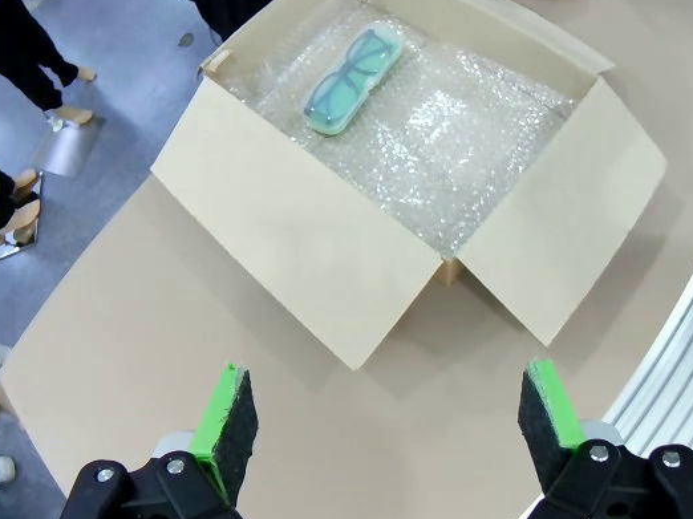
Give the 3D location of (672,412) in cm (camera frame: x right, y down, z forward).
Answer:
(44.0, 21.3, 52.7)

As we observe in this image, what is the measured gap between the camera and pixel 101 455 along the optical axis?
1.630 feet

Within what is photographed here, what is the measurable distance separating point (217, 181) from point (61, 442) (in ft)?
1.285

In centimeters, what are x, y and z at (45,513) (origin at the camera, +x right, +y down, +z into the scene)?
(-115.7, 97.4, 140.7)

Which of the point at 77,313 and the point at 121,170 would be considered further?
the point at 121,170

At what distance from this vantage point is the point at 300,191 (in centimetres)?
45.3

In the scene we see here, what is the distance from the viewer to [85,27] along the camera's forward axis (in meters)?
2.130

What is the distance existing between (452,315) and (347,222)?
148 mm

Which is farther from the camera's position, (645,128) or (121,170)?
(121,170)

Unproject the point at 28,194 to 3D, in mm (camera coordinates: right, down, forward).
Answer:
(-1395, -271, 1779)

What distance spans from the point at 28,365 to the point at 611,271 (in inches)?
29.14

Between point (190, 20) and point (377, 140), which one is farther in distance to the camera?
point (190, 20)

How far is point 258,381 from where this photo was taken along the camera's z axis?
49.5 cm

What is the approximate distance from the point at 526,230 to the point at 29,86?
71.56 inches

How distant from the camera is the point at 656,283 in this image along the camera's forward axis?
44.9 cm

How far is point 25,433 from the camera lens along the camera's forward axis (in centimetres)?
152.4

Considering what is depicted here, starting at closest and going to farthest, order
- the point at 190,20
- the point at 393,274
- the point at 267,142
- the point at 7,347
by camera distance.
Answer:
the point at 393,274, the point at 267,142, the point at 7,347, the point at 190,20

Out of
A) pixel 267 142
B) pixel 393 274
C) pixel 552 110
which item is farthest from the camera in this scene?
pixel 552 110

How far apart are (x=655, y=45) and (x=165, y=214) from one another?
706 mm

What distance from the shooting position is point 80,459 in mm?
499

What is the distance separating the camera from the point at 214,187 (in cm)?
49.3

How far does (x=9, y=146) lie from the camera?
1.965 m

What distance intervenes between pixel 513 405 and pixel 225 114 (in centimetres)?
42.7
